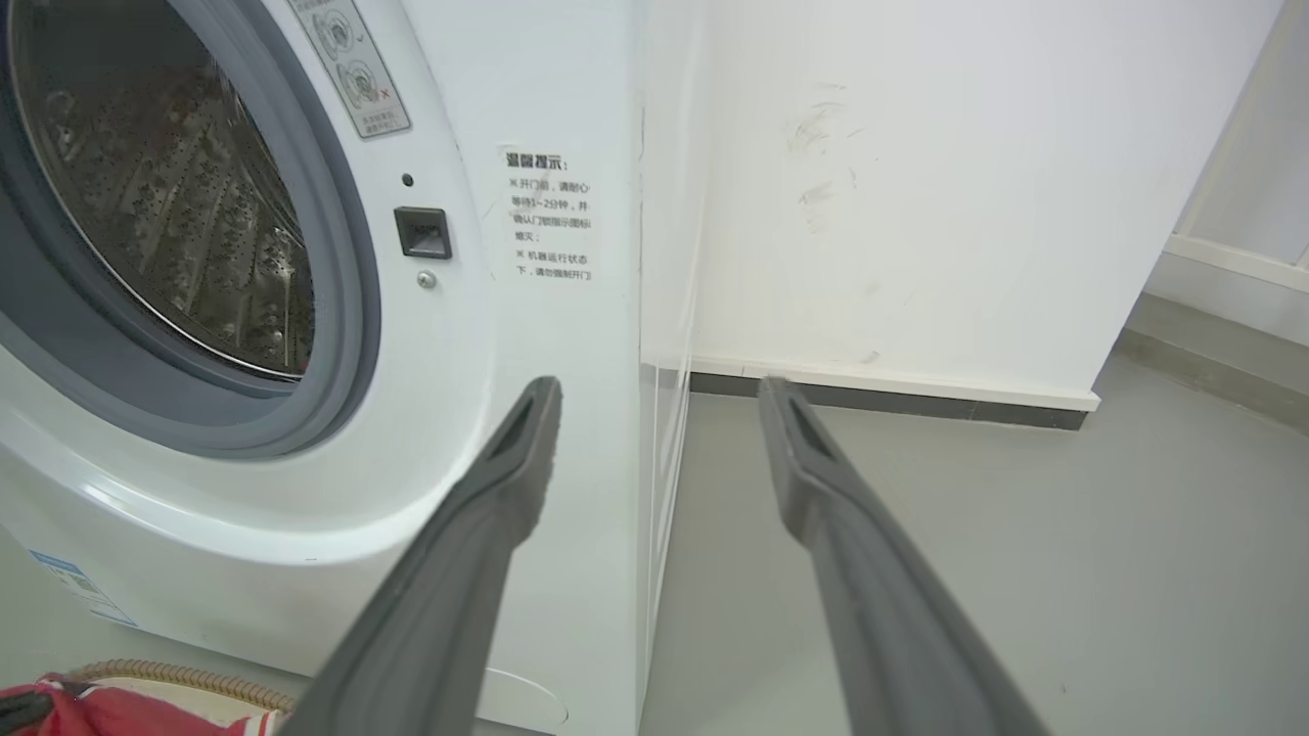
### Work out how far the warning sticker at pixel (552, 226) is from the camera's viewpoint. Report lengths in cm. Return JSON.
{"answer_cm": 19.0}

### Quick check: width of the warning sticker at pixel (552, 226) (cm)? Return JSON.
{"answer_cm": 3.4}

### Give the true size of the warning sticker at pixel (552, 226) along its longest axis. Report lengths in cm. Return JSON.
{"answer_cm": 4.8}

